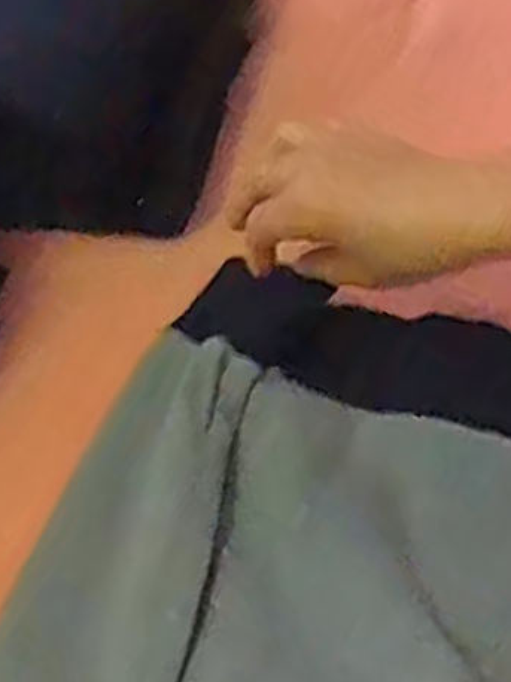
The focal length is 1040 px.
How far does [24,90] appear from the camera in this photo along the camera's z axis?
598 mm

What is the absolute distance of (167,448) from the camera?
1.733 feet

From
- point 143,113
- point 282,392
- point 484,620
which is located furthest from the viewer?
point 143,113

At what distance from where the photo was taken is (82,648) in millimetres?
475

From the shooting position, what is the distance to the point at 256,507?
1.666 ft

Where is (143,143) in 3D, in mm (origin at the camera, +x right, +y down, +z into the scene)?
(-66, -117, 623)

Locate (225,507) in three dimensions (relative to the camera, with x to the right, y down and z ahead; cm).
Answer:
(-1.4, 8.1, 51.2)

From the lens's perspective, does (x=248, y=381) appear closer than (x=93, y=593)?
No

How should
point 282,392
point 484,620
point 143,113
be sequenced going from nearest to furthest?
point 484,620 < point 282,392 < point 143,113

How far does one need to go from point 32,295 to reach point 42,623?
211 millimetres

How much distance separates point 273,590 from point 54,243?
0.259m

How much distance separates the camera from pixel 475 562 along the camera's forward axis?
0.478m

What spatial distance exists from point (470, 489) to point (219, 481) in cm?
12.3

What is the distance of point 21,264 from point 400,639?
1.034ft

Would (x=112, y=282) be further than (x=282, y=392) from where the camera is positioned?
Yes

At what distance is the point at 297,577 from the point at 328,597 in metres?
0.019

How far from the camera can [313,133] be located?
48.7 centimetres

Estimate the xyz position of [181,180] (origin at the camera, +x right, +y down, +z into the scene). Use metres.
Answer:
(-0.045, -0.097, 0.633)

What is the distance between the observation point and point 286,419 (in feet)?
1.737

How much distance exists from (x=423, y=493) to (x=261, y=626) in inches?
3.87

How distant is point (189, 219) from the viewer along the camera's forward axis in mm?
642

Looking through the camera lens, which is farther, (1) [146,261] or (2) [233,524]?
(1) [146,261]

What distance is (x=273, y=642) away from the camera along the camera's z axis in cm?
46.5
